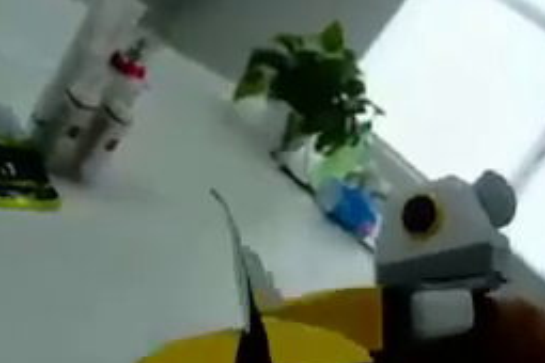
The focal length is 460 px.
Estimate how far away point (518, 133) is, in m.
2.119
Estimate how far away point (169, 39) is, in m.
3.387
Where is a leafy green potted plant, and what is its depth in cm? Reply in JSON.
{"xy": [310, 73], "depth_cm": 115.6}
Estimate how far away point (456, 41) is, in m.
2.413
